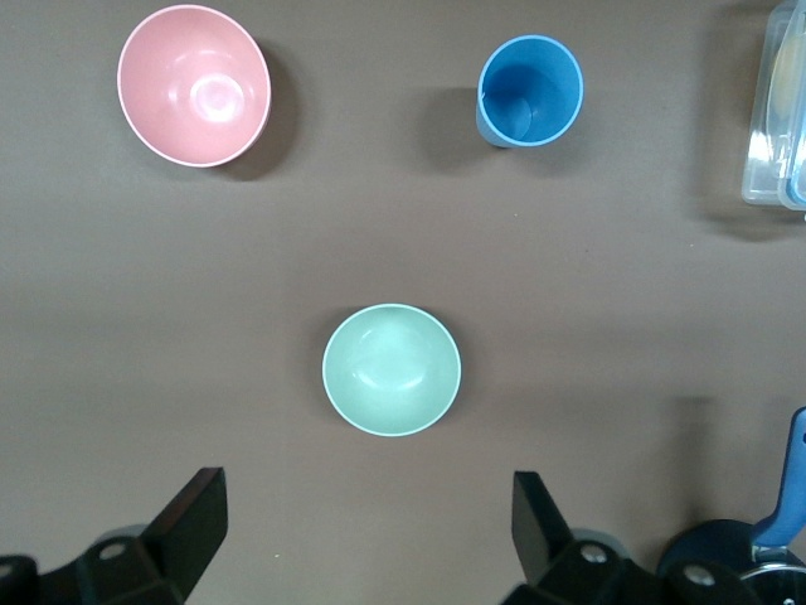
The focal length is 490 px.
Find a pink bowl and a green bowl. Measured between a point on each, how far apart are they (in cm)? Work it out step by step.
Pink bowl: pixel (194, 87), depth ≈ 47.1 cm
Green bowl: pixel (391, 364), depth ≈ 52.8 cm
Gap across the image ≈ 33.5 cm
Depth gap = 52.8 - 47.1 = 5.7 cm
Straight-line distance = √(gap across the image² + depth gap²) = √(33.5² + 5.7²) = 34.0 cm
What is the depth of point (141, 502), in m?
0.56
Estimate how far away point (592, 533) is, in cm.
56.5
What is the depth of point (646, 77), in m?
0.48
